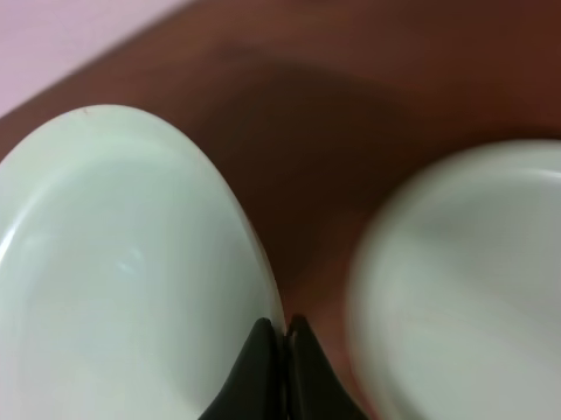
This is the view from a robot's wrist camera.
Can you tell how far the spot at pixel (373, 207) is from the camera?
about 25.5 cm
The spot at pixel (337, 344) is how far from the camera?
about 23.9 cm
Which is farther out, the spot at pixel (508, 233) or the spot at pixel (188, 93)?
the spot at pixel (188, 93)
Is the spot at pixel (480, 315) at a shallower depth than the spot at pixel (338, 100)? Answer yes or no.
yes
Please determine how far apart the spot at pixel (188, 93) and the spot at pixel (508, 233) are.
about 26.8 cm
Estimate how far the spot at pixel (373, 207) lies from the spot at pixel (338, 100) in the physical scene.
about 8.8 cm
Camera-to-spot at pixel (338, 35) range?
about 30.1 cm
